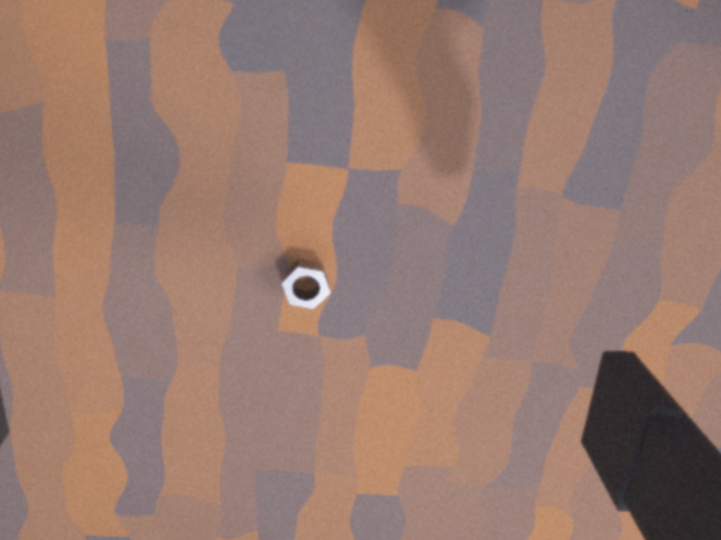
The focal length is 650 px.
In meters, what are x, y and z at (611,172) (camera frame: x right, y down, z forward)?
(0.056, -0.022, 0.146)

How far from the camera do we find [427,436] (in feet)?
0.578

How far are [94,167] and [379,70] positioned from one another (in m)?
0.064

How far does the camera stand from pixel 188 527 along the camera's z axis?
0.185 metres

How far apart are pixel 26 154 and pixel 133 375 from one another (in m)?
0.059

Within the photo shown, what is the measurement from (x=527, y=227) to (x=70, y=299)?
108mm

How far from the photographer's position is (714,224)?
0.154 meters

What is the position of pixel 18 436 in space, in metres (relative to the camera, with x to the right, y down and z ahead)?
(-0.089, 0.043, 0.167)

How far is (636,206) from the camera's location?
0.494ft

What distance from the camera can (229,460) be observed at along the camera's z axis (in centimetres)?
17.5

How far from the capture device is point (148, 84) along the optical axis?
13.0cm

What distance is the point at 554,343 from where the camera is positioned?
0.166 meters

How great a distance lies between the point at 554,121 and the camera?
140 mm
